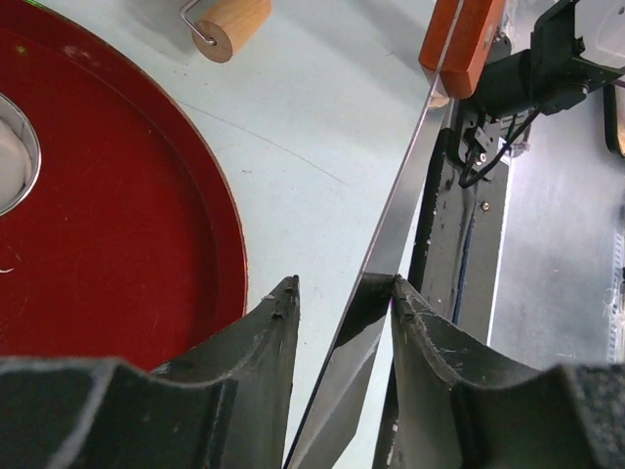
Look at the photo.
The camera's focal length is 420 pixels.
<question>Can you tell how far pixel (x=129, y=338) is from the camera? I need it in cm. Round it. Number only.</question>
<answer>26</answer>
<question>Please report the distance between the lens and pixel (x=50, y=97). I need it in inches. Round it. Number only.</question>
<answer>10</answer>
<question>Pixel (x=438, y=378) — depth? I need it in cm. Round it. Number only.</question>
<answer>7</answer>
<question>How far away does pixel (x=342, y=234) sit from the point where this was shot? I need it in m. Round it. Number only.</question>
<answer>0.36</answer>
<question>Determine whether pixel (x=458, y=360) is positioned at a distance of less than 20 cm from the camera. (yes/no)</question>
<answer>yes</answer>
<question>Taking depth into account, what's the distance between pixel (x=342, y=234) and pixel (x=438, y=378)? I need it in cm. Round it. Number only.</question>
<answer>29</answer>
